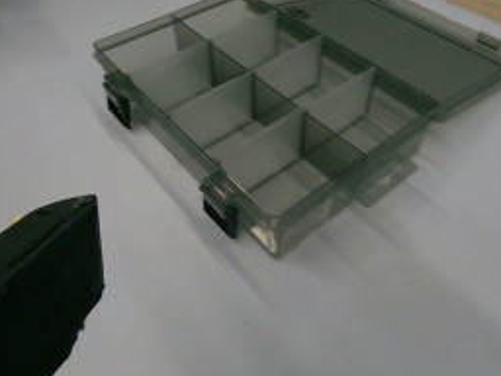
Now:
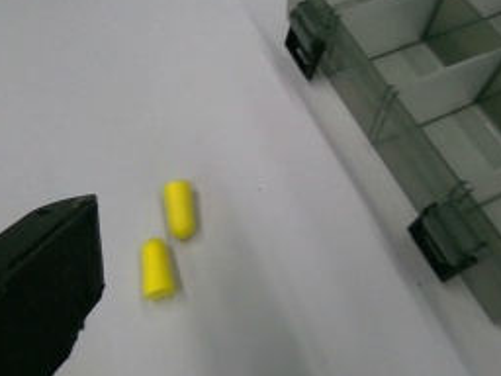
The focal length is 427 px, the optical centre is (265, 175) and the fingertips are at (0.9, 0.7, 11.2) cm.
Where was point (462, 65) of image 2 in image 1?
[218, 90]
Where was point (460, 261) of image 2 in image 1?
[227, 213]
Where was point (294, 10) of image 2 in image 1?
[104, 82]
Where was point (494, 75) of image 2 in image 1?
[253, 96]
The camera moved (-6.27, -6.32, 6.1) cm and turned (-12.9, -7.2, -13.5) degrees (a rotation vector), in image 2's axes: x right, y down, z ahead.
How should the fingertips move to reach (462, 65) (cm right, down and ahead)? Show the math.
In image 1: (218, 90)
Lens distortion: small
With the camera's turn undone = (218, 90) rotated by (12.9, 7.2, 13.5) degrees = (305, -18)
Shift in x = 305 − 462 = -157 px
Pixels from centre = 305 − 265 = 40 px
Depth = (focal length × move right − pixels from centre × move ahead) / shift = (427 × (-6.27) − 40 × 6.1) / (-157) = (-2677.29 − 244) / (-157) = -2921.29 / (-157) = 18.6 cm
Right of the camera = (x − centre x) × depth / focal length = (462 − 265) × 18.6 / 427 = 8.6 cm
Down from the camera = (y − centre y) × depth / focal length = (65 − 175) × 18.6 / 427 = -4.8 cm
Offset = (right, down, depth) − fingertips = (8.6, -4.8, 18.6) − (0.9, 0.7, 11.2) = (7.7, -5.5, 7.4) cm
Between the fingers? no
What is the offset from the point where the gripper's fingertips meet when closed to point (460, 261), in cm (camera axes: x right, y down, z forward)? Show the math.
In image 1: (227, 213)
Lens distortion: small
With the camera's turn undone = (227, 213) rotated by (12.9, 7.2, 13.5) degrees = (284, 114)
Shift in x = 284 − 460 = -176 px
Pixels from centre = 284 − 265 = 19 px
Depth = (focal length × move right − pixels from centre × move ahead) / shift = (427 × (-6.27) − 19 × 6.1) / (-176) = (-2677.29 − 115.9) / (-176) = -2793.19 / (-176) = 15.9 cm
Right of the camera = (x − centre x) × depth / focal length = (460 − 265) × 15.9 / 427 = 7.3 cm
Down from the camera = (y − centre y) × depth / focal length = (261 − 175) × 15.9 / 427 = 3.2 cm
Offset = (right, down, depth) − fingertips = (7.3, 3.2, 15.9) − (0.9, 0.7, 11.2) = (6.4, 2.5, 4.7) cm
Between the fingers? no
